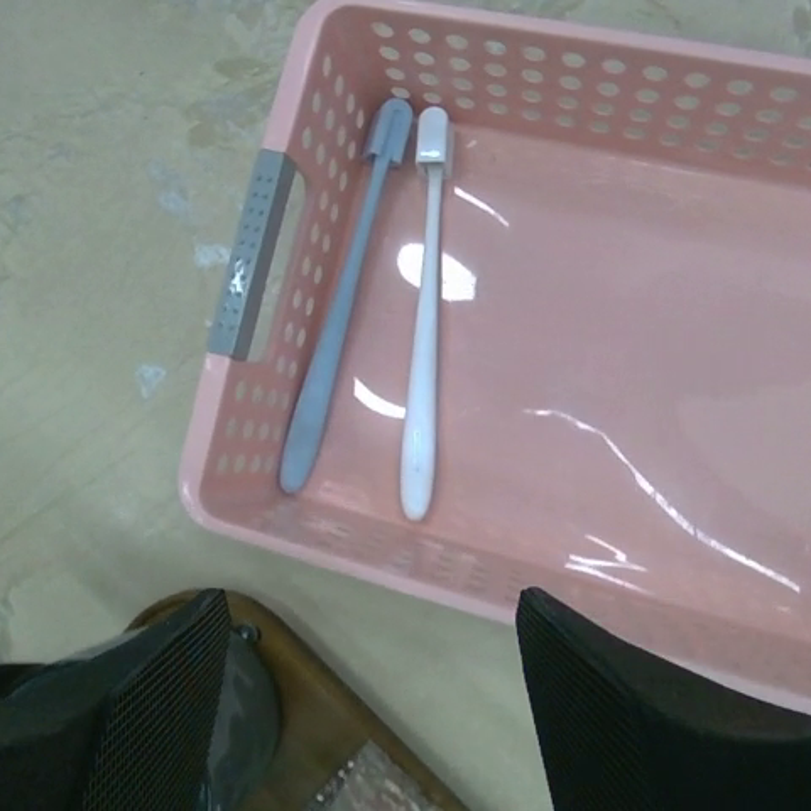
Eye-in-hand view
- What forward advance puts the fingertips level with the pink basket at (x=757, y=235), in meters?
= 0.203
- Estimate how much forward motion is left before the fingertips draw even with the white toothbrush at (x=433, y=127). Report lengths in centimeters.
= 24.2
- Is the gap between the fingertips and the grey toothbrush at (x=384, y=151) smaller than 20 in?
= Yes
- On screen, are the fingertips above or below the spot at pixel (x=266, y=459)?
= Below
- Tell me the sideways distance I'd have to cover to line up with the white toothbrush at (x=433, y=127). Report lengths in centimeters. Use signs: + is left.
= -2.7
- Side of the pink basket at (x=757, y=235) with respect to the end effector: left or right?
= right
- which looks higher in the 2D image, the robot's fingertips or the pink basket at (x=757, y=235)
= The pink basket at (x=757, y=235)
